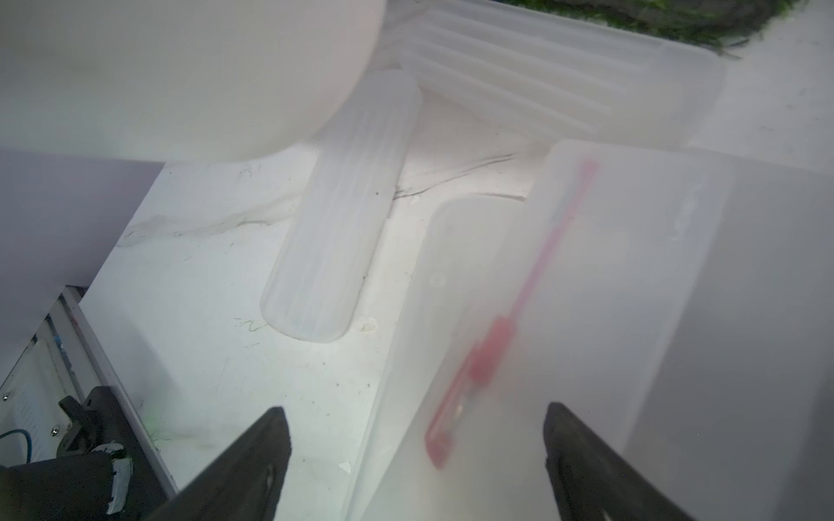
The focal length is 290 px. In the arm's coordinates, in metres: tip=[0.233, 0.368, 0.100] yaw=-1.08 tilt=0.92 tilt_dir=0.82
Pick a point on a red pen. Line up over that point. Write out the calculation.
Red pen: at (494, 351)
Where the gripper would land: (450, 411)
Offset right in the picture ~ 0.022 m
Offset up in the picture ~ 0.024 m
Picture right, in the arm's axes = (cos(yaw), sin(yaw)) = (cos(-1.08), sin(-1.08)) = (0.471, -0.882)
Picture up, in the arm's axes = (-sin(yaw), cos(yaw)) = (0.882, 0.471)
Move = offset right * picture right + offset up * picture up = 0.022 * (0.471, -0.882) + 0.024 * (0.882, 0.471) = (0.032, -0.008) m
New position = tip + move = (0.233, 0.368) + (0.032, -0.008) = (0.265, 0.360) m
Length of the move = sqrt(0.032**2 + (-0.008)**2) = 0.033 m
Lined up before the move (within 0.02 m)? 0.033 >= 0.02, so no
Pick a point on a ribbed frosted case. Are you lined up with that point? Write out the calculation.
Ribbed frosted case: at (343, 216)
Where the gripper would land: (450, 411)
Offset right in the picture ~ -0.094 m
Offset up in the picture ~ 0.130 m
Picture right, in the arm's axes = (cos(yaw), sin(yaw)) = (cos(-1.08), sin(-1.08)) = (0.471, -0.882)
Picture up, in the arm's axes = (-sin(yaw), cos(yaw)) = (0.882, 0.471)
Move = offset right * picture right + offset up * picture up = -0.094 * (0.471, -0.882) + 0.130 * (0.882, 0.471) = (0.070, 0.144) m
New position = tip + move = (0.233, 0.368) + (0.070, 0.144) = (0.303, 0.512) m
Length of the move = sqrt(0.070**2 + 0.144**2) = 0.160 m
Lined up (within 0.02 m)? 0.160 >= 0.02, so no
